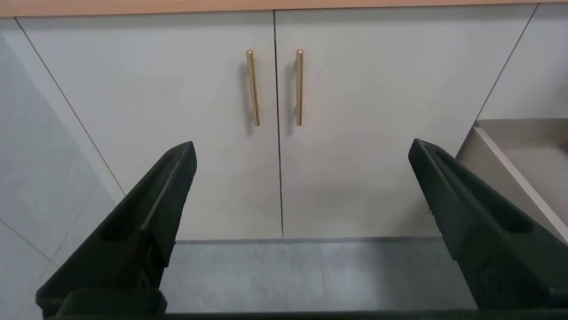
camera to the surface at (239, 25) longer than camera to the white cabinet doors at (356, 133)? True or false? False
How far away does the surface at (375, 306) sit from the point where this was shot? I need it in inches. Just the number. 32.8
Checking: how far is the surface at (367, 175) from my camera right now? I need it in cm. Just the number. 68.7
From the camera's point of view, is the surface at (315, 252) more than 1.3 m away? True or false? False
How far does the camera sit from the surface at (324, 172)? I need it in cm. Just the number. 67.8
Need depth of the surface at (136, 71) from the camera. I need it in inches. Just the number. 19.8
